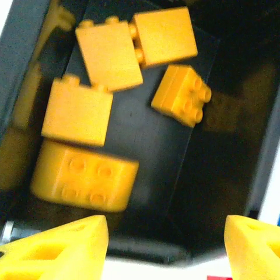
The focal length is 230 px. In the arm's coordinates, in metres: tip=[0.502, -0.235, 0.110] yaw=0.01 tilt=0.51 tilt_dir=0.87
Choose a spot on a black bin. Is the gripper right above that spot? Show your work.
Black bin: at (226, 146)
Where the gripper would land: (133, 188)
Error right in the image ≈ 0.047 m
Error up in the image ≈ 0.029 m
Image right, in the arm's axes = (cos(yaw), sin(yaw)) = (cos(0.01), sin(0.01)) = (1.000, 0.010)
Image up, in the arm's axes = (-sin(yaw), cos(yaw)) = (-0.010, 1.000)
Move = error right × image right + error up × image up = 0.047 × (1.000, 0.010) + 0.029 × (-0.010, 1.000) = (0.047, 0.029) m
Goal = tip + move = (0.502, -0.235) + (0.047, 0.029) = (0.549, -0.206) m
Distance to move = √(0.047² + 0.029²) = 0.055 m
Lined up (within 0.02 m)? 0.055 ≥ 0.02, so no
